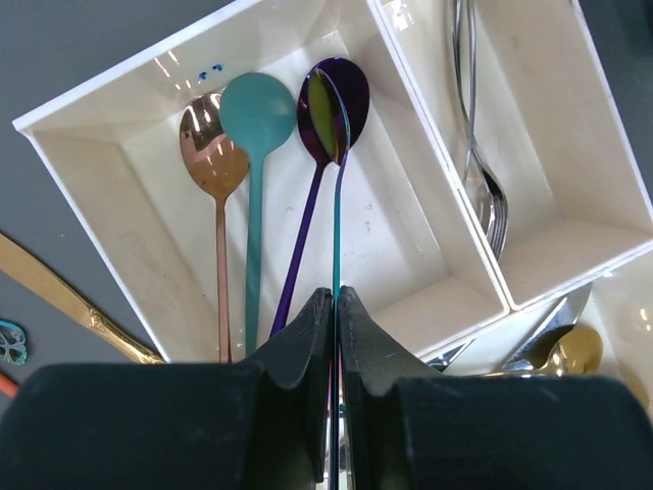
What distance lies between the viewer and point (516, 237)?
0.774 feet

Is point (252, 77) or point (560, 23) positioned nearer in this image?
point (560, 23)

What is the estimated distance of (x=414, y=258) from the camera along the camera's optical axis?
0.24m

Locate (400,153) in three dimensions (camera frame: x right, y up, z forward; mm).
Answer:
(39, 52, 223)

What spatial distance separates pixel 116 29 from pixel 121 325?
172 millimetres

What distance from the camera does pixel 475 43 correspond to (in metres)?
0.22

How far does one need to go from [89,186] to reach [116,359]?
0.410 ft

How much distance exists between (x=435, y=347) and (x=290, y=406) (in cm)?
14.4

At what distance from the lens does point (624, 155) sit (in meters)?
0.17

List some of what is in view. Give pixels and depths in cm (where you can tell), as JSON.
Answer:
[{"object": "purple spoon", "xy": [301, 245], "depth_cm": 22.2}, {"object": "rose-gold spoon", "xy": [216, 163], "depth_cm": 21.8}, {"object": "iridescent purple-teal spoon", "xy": [336, 204]}, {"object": "teal spoon", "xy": [257, 117], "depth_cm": 21.2}]

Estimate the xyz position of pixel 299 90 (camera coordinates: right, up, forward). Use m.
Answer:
(-0.018, 0.087, 0.223)

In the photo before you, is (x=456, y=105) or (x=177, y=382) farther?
(x=456, y=105)

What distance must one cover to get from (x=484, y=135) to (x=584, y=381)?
219 millimetres

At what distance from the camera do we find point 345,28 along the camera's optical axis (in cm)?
20.3

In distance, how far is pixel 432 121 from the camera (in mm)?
164

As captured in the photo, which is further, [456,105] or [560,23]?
[456,105]

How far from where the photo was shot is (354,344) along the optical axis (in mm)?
91

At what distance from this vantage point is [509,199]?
0.775 feet
